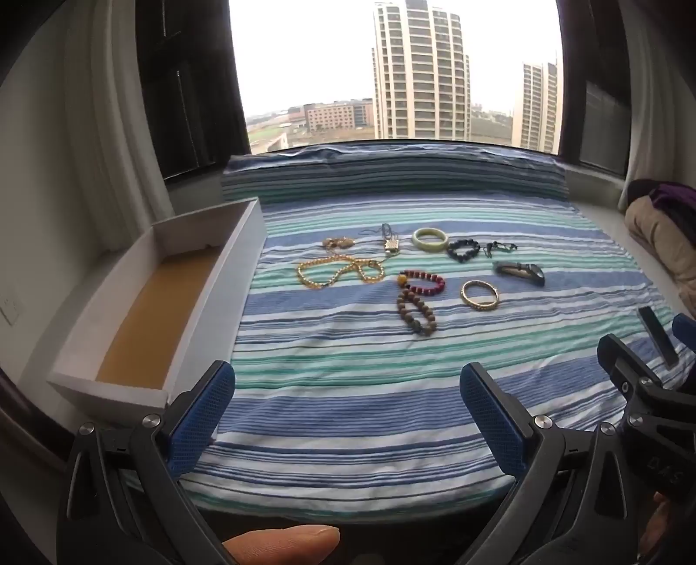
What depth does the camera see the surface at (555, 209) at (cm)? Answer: 60.9cm.
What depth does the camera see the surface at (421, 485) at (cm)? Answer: 19.6cm.
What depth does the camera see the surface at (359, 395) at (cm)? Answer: 28.3cm.
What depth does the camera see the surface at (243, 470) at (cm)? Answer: 21.6cm.
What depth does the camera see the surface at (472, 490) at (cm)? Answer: 18.2cm.
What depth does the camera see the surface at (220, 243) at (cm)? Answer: 58.0cm.
